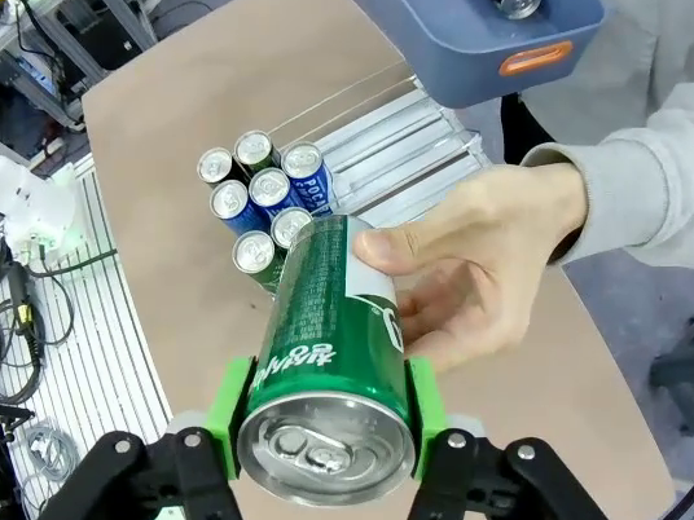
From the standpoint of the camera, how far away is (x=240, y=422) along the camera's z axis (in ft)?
0.377

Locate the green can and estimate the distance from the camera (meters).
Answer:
[328, 352], 0.118 meters

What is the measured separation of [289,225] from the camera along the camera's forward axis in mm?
540

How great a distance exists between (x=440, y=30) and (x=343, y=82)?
0.328 metres

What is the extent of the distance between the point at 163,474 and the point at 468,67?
376mm

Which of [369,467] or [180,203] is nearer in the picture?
[369,467]

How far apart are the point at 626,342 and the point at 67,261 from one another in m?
1.666

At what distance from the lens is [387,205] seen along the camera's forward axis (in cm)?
67.3

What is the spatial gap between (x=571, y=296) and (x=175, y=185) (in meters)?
0.652

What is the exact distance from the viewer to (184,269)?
27.77 inches

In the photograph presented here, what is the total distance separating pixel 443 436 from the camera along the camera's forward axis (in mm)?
106

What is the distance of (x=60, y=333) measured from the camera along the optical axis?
86.3 centimetres

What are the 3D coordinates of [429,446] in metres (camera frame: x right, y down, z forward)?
(0.021, 0.046, 0.108)

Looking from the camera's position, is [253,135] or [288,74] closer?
[253,135]

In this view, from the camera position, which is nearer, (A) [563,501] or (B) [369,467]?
(A) [563,501]

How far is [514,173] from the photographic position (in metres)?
0.224

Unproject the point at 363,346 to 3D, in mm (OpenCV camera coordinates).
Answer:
(4, 23, 123)

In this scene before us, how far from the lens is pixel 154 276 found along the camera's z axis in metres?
0.711
